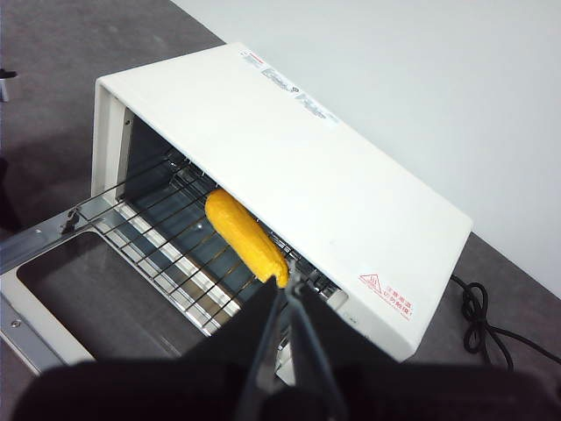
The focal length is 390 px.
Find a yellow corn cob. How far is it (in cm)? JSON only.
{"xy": [229, 217], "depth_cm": 40.1}
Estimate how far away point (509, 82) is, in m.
0.630
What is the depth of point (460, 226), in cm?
42.7
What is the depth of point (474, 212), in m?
0.779
